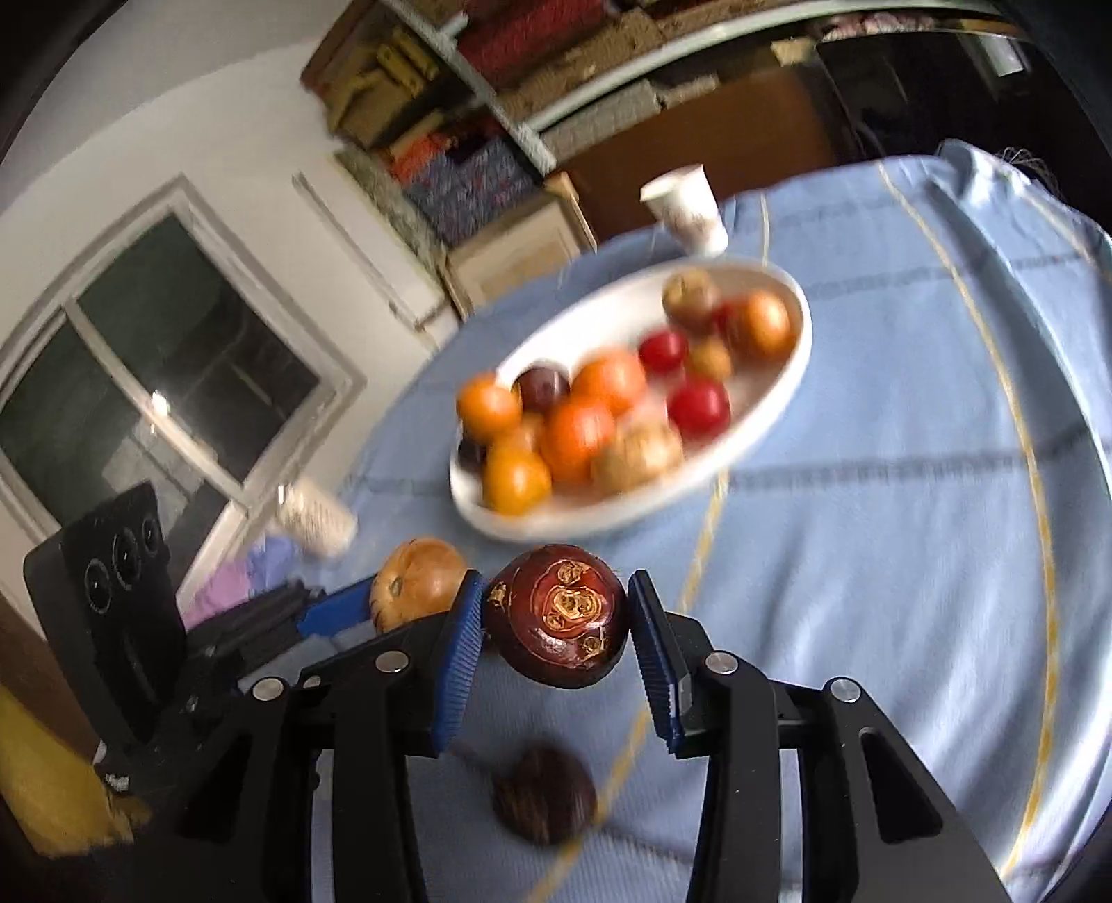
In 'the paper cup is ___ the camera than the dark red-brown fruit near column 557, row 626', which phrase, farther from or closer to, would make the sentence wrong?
Closer to.

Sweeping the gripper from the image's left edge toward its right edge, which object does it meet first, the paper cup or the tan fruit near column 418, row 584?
The tan fruit.

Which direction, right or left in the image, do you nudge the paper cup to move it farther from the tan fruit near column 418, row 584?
Right.

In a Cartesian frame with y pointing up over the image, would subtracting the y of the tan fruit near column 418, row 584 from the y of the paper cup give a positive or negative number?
Positive.

